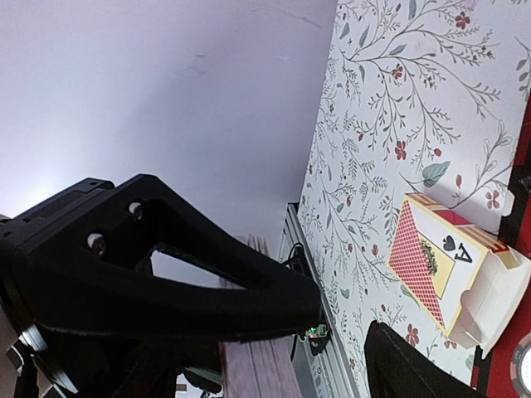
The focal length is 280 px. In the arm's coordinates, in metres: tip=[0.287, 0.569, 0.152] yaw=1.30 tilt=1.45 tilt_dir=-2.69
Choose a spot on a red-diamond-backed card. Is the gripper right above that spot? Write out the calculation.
Red-diamond-backed card: at (408, 261)
Going straight down, the gripper lands at: (496, 302)
Error right in the picture ~ -0.065 m
Error up in the picture ~ 0.039 m
Picture right, in the arm's axes = (cos(yaw), sin(yaw)) = (cos(1.30), sin(1.30)) = (0.267, 0.964)
Picture up, in the arm's axes = (-sin(yaw), cos(yaw)) = (-0.964, 0.267)
Move = error right * picture right + error up * picture up = -0.065 * (0.267, 0.964) + 0.039 * (-0.964, 0.267) = (-0.055, -0.052) m
Goal = tip + move = (0.287, 0.569) + (-0.055, -0.052) = (0.232, 0.517) m
Distance to move = sqrt((-0.055)**2 + (-0.052)**2) = 0.076 m
Lined up (within 0.02 m)? 0.076 >= 0.02, so no
